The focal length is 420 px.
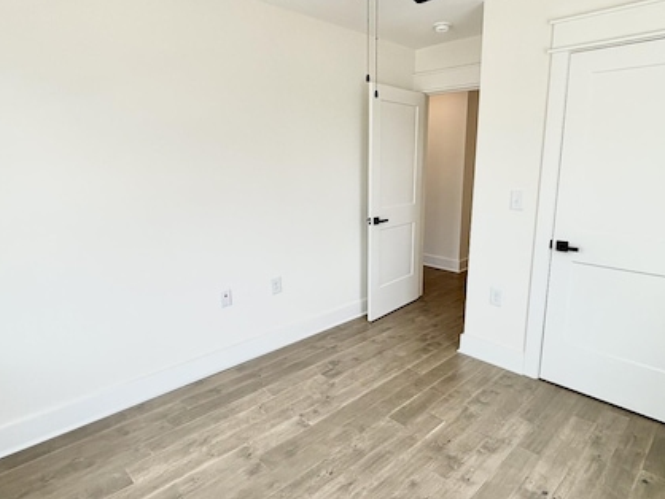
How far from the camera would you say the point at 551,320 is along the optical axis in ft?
8.16

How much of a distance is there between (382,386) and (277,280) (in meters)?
1.08

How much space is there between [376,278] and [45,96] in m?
2.51

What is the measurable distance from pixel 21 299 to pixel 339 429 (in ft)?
5.52

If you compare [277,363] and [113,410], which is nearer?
[113,410]

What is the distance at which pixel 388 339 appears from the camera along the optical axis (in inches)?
129

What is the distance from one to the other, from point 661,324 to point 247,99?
2750 mm

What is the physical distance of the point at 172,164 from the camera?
2496 mm

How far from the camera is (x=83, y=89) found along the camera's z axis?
2.16 meters

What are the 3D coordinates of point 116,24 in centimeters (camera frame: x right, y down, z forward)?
(-108, -115, 221)

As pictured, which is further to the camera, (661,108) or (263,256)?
(263,256)

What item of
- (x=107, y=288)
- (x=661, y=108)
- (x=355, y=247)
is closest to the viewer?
(x=661, y=108)

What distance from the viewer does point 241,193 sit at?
281cm

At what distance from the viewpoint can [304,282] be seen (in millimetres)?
3290

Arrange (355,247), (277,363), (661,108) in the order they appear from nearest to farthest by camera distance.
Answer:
(661,108) → (277,363) → (355,247)

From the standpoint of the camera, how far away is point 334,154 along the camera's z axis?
330 centimetres

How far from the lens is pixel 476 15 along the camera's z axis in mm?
2725

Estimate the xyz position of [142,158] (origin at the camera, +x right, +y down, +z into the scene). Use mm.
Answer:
(-1031, -507, 2385)

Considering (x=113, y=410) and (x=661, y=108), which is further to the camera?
(x=113, y=410)

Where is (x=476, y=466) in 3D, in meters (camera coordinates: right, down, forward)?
(0.68, 1.01, 1.91)

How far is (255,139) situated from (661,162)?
2343 millimetres

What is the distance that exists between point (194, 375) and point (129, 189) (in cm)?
122

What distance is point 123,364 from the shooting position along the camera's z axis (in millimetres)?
2488
